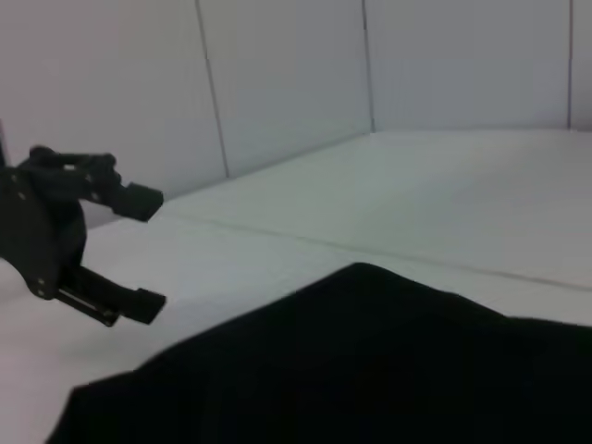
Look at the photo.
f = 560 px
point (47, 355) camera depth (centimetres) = 42
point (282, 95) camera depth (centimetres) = 102
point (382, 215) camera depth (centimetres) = 64
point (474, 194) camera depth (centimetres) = 67
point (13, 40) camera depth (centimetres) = 73
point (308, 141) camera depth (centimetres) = 107
